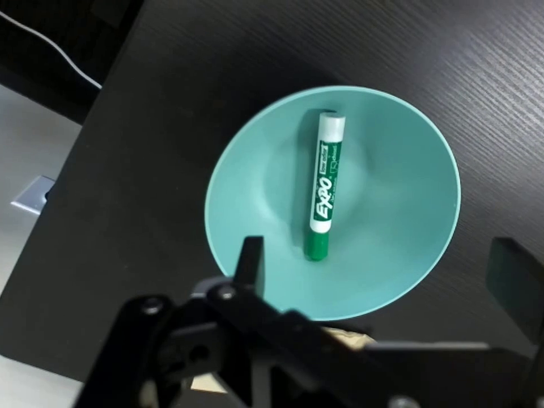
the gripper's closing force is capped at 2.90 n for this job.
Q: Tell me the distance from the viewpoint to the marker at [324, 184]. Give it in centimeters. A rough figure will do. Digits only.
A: 31
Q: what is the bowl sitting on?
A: the bowl is sitting on a dark table.
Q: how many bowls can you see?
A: there is one bowl.
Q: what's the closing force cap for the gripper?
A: 2.90 n
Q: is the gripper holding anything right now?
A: no, the gripper isn't holding anything.
